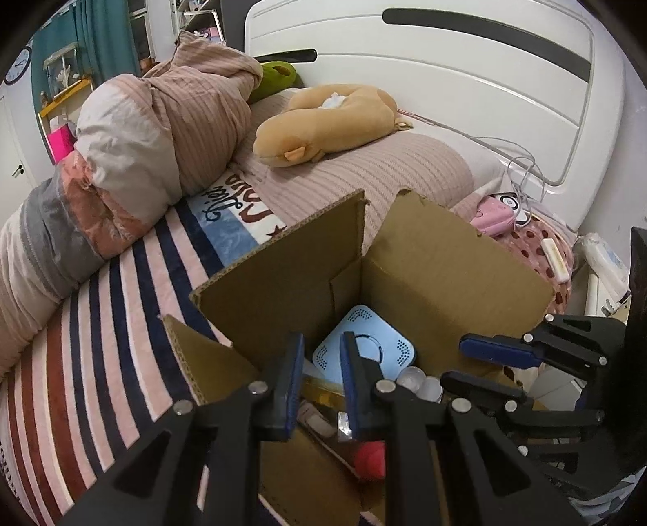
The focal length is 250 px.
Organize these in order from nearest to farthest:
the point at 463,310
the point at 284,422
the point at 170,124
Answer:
the point at 284,422, the point at 463,310, the point at 170,124

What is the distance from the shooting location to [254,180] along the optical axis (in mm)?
511

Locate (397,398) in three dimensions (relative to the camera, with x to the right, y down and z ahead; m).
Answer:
(0.024, 0.044, 0.070)

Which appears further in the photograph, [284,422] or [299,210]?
[299,210]

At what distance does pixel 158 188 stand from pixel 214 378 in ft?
1.489

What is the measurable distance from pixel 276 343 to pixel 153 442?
159mm

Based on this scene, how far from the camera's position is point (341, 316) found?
10.08 inches

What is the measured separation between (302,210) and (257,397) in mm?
326

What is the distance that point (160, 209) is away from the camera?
1.474ft

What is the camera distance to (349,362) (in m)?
0.096

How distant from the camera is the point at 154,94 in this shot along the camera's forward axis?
30.4 cm

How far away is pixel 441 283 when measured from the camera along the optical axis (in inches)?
6.76

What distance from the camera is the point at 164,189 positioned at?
425mm

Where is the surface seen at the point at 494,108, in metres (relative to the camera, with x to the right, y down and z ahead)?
(0.367, -0.339, 0.368)

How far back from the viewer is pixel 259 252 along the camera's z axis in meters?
0.136

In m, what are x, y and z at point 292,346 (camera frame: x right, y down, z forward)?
(-0.014, 0.038, 0.108)

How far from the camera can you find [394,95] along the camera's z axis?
55.0cm

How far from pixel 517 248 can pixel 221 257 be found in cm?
50.5

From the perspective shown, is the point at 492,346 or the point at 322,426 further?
the point at 322,426

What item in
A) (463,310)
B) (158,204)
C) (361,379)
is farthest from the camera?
(158,204)

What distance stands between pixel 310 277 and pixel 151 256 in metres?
0.399

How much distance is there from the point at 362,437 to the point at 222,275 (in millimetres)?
104

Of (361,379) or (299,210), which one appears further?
(299,210)
